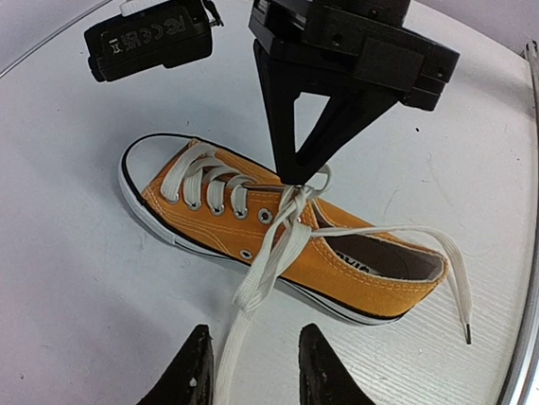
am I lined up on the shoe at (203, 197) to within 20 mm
No

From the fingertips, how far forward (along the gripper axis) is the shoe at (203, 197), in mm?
Close to 123 mm.

